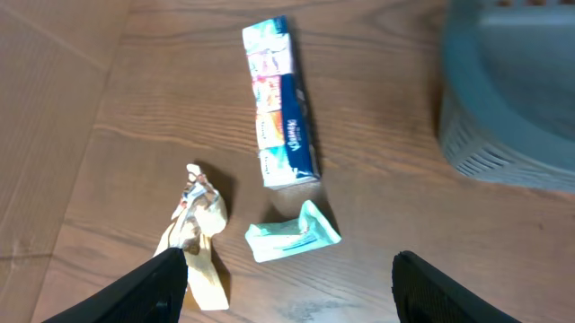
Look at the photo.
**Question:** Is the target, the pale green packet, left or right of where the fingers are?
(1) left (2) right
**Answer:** (1)

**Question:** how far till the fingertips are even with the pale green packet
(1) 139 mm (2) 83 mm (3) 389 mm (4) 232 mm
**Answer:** (4)

